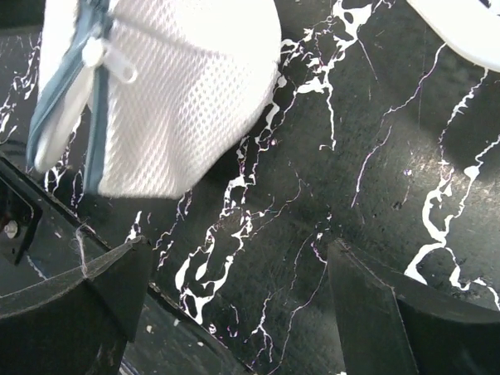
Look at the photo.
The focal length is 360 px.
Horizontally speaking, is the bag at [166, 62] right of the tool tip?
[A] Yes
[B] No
B
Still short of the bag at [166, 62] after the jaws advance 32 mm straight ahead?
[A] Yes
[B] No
A
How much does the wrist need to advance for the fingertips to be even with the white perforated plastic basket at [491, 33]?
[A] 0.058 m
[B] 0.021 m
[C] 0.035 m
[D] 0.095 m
B
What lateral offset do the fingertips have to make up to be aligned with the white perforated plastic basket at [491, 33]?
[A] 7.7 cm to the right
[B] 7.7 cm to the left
A
